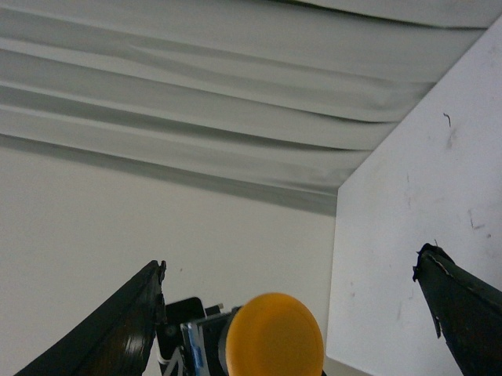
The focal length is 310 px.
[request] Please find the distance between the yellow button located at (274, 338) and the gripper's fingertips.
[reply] 0.024 m.
